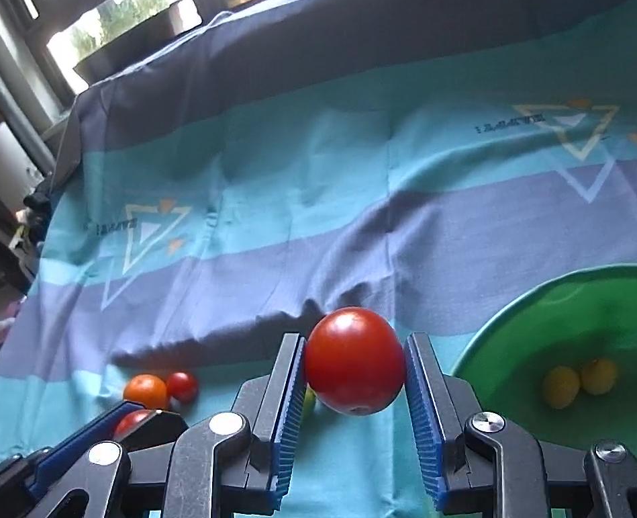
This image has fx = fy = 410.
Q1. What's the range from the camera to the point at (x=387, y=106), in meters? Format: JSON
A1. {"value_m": 0.512}

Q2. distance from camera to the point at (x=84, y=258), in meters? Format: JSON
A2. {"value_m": 0.595}

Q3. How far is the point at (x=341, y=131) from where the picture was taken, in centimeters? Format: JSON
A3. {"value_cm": 51.7}

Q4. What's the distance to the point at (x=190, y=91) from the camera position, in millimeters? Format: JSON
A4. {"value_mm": 583}

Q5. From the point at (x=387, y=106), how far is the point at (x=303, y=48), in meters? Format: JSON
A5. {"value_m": 0.152}

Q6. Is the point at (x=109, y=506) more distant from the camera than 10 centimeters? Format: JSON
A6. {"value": false}

